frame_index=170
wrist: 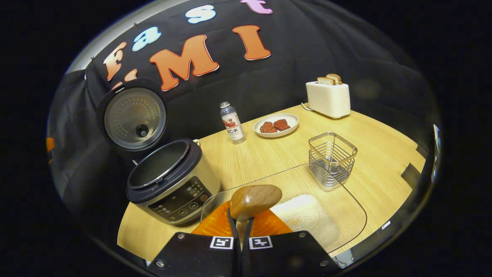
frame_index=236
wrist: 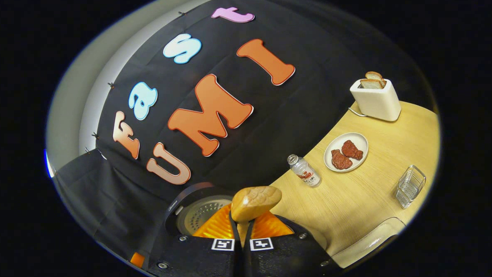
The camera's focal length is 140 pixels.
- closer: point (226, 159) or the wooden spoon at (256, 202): The wooden spoon at (256, 202).
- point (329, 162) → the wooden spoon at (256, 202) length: 20.7 inches.
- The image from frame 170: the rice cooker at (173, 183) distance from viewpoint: 7.6 inches.
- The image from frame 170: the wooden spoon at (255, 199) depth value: 3.3 inches.
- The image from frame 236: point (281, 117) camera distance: 24.7 inches.
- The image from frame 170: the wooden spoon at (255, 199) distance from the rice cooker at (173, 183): 6.9 inches.
